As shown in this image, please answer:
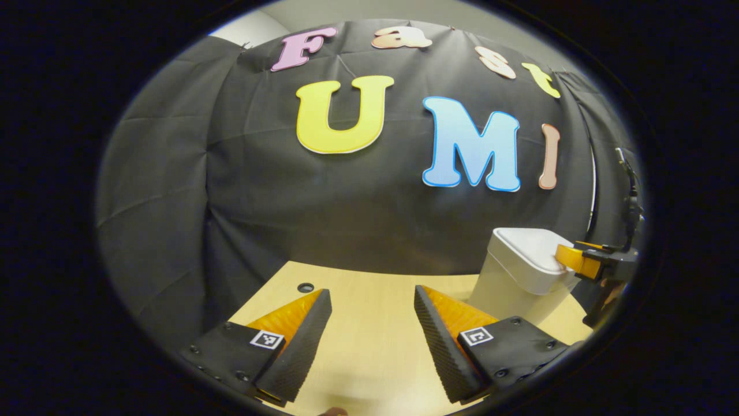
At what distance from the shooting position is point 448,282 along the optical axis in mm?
597

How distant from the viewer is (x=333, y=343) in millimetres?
334

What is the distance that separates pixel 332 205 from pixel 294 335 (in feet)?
1.81

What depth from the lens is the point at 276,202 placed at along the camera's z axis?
61.6 centimetres

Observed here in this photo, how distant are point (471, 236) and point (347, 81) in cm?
78.1

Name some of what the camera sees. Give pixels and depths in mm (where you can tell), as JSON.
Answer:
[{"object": "bin", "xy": [523, 277]}, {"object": "bench", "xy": [369, 294], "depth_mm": 540}]

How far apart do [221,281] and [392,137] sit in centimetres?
119.2

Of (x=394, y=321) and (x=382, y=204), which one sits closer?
(x=394, y=321)

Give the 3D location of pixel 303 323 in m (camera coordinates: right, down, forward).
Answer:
(-0.039, 0.075, 0.087)

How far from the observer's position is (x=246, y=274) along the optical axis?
71.1 centimetres

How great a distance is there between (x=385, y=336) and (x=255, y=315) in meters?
0.37

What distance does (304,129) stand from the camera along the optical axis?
55.2 cm

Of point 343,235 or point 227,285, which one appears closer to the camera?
point 343,235

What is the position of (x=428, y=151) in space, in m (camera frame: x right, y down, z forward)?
(0.187, -0.226, 0.543)

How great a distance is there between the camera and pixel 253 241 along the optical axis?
664 millimetres

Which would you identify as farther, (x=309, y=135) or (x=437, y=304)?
(x=309, y=135)

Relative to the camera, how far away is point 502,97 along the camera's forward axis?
1.506 ft

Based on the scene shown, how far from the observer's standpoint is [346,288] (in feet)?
1.86
